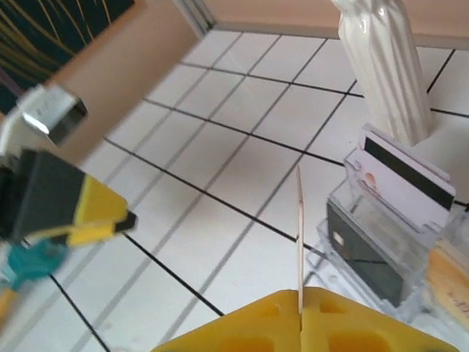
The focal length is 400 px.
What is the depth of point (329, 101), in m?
0.52
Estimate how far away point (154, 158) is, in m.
0.61
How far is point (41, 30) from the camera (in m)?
0.67
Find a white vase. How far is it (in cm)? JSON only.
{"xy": [377, 38], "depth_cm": 32.6}
